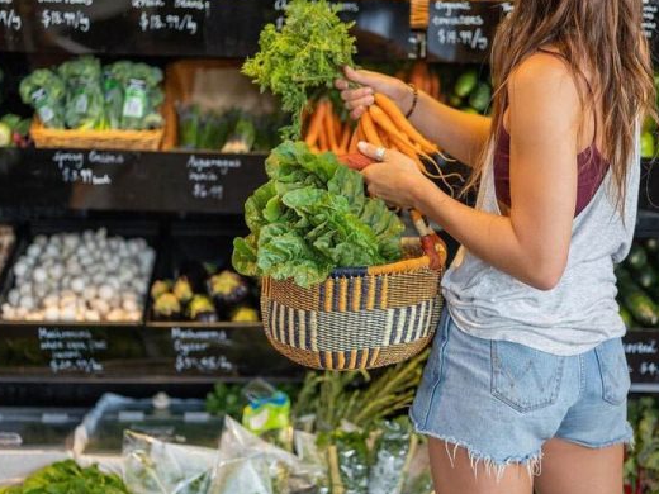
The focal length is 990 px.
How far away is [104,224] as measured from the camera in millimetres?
3335

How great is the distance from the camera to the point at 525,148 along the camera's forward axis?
5.23 feet

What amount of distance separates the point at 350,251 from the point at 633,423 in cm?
169

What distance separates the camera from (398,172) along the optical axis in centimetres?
185

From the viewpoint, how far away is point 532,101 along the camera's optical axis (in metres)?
1.59

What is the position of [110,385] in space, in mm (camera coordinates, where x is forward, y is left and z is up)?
(3355, 738, -469)

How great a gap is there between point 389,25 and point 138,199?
2.74 feet

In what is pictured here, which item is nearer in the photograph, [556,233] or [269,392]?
[556,233]

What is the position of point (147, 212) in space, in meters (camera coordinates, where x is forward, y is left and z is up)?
(3.34, 0.61, 0.12)

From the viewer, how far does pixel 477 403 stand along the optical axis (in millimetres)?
1760

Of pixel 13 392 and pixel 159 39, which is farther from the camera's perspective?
pixel 13 392

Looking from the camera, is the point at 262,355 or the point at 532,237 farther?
the point at 262,355

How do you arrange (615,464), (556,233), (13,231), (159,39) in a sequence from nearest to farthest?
(556,233), (615,464), (159,39), (13,231)

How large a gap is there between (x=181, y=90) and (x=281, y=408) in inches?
40.7

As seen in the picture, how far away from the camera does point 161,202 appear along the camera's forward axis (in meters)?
2.74

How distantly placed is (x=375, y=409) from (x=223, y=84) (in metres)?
1.11

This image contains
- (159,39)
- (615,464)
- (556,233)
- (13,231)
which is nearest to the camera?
(556,233)

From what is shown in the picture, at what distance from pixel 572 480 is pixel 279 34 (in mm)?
1106

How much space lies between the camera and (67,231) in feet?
10.9

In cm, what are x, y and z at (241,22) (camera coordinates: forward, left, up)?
(263, 23, 60)

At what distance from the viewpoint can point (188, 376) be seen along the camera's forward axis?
2856 millimetres

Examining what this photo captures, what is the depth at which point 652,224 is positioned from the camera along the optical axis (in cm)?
332

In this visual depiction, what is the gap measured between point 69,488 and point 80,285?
0.65 meters
